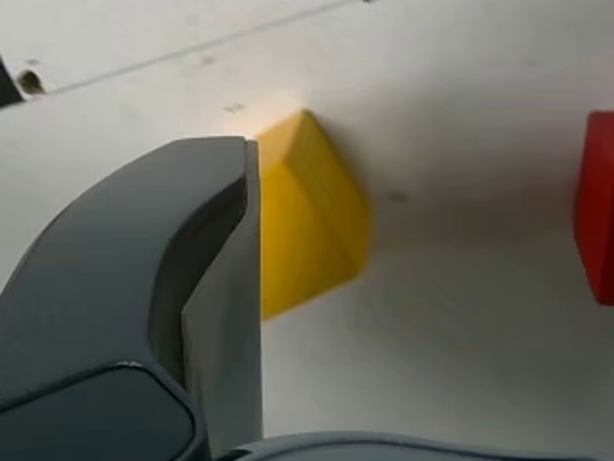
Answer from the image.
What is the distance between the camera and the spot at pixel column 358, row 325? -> ~262 millimeters.
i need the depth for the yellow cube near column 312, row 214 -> ~200 millimeters.
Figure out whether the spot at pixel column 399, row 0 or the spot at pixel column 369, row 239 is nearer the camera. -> The spot at pixel column 399, row 0.
